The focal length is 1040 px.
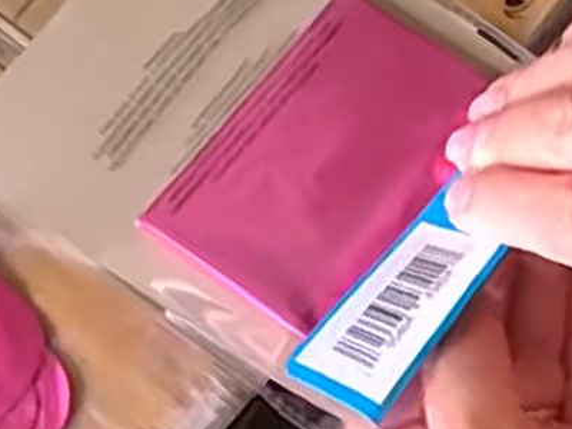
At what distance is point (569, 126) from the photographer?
0.717ft

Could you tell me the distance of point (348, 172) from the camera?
27.2 centimetres

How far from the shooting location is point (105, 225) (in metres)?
0.282

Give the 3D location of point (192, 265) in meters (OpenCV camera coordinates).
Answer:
(-0.023, 0.013, 0.267)

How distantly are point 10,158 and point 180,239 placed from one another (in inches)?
2.25

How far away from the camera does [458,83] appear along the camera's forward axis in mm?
281

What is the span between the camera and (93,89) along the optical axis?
295 millimetres

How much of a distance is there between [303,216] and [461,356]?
0.059 meters

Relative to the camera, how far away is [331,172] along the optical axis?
27.2cm

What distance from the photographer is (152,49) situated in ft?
0.974

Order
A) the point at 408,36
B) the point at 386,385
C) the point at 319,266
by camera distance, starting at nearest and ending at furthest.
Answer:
the point at 386,385
the point at 319,266
the point at 408,36

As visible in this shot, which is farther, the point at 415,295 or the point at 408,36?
the point at 408,36

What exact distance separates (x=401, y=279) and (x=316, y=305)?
22mm

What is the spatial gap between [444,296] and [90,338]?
0.318 feet

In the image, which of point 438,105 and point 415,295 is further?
point 438,105

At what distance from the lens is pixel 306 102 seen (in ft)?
0.922

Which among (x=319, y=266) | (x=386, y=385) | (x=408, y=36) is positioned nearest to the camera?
(x=386, y=385)

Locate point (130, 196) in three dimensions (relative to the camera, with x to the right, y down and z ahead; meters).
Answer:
(-0.041, -0.005, 0.283)

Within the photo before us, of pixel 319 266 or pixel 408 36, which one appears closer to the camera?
pixel 319 266

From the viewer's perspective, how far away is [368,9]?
29.1 cm

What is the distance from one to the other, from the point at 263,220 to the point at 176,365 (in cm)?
4.5

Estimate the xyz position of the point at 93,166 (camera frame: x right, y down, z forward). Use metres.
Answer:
(-0.051, -0.013, 0.288)

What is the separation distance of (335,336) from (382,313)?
1.2 centimetres
